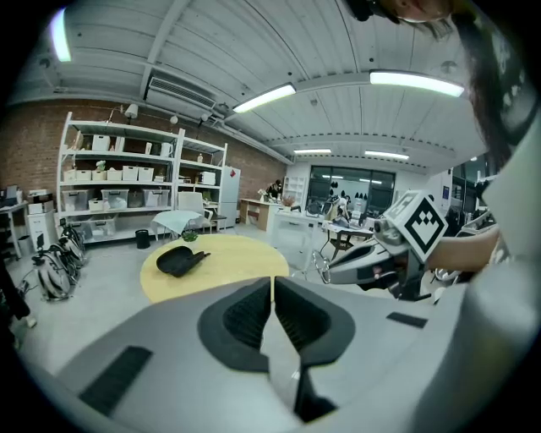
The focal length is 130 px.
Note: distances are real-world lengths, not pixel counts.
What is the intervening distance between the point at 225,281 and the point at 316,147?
4809mm

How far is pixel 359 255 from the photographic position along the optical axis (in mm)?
192

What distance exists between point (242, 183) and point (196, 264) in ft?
12.348

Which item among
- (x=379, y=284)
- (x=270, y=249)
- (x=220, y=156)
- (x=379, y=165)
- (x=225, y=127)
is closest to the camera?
(x=379, y=284)

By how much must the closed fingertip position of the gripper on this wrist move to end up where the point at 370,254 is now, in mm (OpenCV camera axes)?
(140, 5, 48)

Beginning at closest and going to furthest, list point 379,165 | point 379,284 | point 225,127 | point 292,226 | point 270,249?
point 379,284 < point 270,249 < point 292,226 < point 225,127 < point 379,165

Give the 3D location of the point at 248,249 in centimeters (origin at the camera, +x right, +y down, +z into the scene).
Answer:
(-11.2, 17.2, 62.5)

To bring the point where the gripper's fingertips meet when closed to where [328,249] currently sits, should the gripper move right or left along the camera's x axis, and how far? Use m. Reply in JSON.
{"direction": "right", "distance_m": 1.227}

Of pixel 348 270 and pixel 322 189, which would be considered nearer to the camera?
pixel 348 270

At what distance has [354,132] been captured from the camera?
250.4 cm

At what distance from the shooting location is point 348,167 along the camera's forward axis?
4397 millimetres

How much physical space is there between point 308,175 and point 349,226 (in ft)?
12.176

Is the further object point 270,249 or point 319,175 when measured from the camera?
point 319,175

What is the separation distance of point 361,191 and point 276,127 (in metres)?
3.808

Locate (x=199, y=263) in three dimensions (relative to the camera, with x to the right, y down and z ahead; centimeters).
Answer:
(-27.3, 18.6, 43.5)

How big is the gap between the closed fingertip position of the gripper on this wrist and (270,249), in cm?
55.2

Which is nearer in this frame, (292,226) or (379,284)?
(379,284)

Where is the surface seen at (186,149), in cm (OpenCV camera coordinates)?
(-185.8, -144.4, 231.3)

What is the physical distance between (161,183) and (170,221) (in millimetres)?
1145

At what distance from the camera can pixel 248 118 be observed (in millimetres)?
2768

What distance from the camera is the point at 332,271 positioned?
175 mm

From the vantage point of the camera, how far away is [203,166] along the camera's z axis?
86.85 inches

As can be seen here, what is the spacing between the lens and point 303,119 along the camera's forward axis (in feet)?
8.283

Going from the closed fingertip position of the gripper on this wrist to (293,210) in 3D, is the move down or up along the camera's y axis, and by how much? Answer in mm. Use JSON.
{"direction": "up", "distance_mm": 124}

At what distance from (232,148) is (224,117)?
0.933 m

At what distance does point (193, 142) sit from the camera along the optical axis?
1.951 m

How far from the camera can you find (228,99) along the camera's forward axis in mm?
1957
